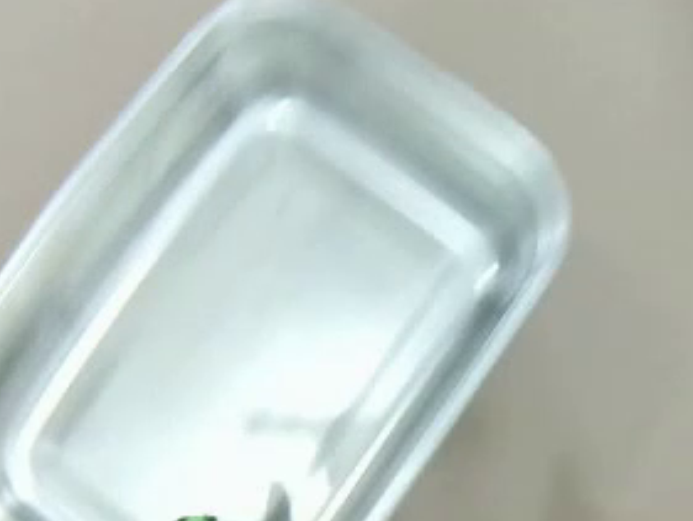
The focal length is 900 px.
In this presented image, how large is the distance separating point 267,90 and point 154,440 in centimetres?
13.6

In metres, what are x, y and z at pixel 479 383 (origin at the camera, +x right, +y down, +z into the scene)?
(0.043, 0.040, 0.286)

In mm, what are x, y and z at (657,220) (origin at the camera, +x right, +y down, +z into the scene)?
(116, -16, 322)

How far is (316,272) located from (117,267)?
74 millimetres

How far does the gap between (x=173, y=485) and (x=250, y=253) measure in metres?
0.086

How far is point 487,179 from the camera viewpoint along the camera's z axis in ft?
1.032

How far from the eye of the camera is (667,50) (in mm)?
343

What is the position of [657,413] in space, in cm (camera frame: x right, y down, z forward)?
(11.0, 5.4, 30.2)

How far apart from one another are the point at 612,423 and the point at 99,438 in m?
0.181

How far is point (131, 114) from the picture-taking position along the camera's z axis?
297 mm

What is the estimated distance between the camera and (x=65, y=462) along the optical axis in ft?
0.991

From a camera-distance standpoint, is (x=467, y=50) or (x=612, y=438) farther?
(x=467, y=50)

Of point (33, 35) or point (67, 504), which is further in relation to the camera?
point (33, 35)

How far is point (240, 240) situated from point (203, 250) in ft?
0.046

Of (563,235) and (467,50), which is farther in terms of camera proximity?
(467,50)

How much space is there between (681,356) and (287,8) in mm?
193

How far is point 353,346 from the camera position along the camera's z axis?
311 millimetres

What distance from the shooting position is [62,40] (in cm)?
35.1

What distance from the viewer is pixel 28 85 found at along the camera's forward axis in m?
0.346

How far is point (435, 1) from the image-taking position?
1.147 ft

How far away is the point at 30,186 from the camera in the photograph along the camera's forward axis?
13.14 inches
